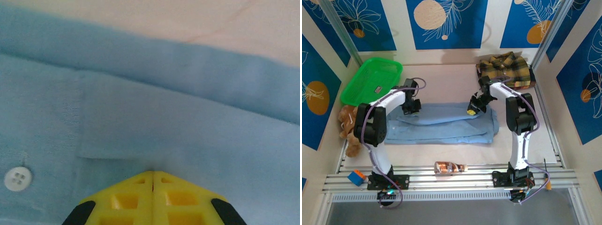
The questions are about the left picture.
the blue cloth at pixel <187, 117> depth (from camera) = 4 inches
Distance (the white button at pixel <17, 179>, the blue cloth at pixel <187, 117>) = 4 inches
